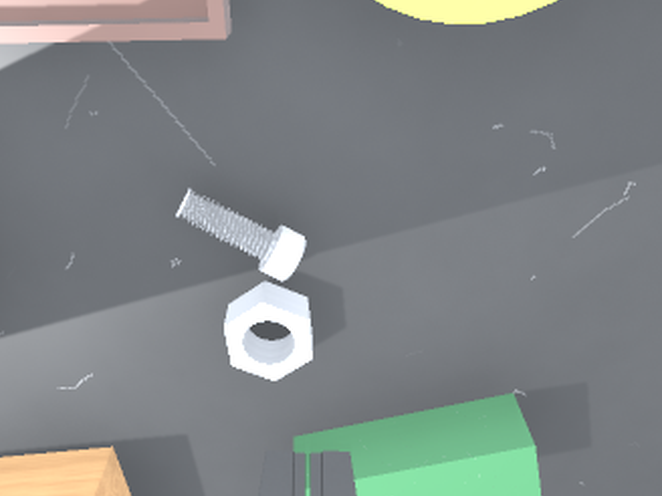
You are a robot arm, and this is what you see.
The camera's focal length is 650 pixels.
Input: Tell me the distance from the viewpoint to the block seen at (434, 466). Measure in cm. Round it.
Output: 26 cm
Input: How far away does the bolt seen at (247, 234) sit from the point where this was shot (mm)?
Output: 232 mm
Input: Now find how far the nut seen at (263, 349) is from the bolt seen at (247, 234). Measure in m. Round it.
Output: 0.05 m
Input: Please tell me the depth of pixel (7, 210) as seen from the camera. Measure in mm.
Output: 240 mm
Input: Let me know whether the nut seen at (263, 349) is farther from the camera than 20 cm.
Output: yes
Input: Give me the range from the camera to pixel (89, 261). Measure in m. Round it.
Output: 0.25 m
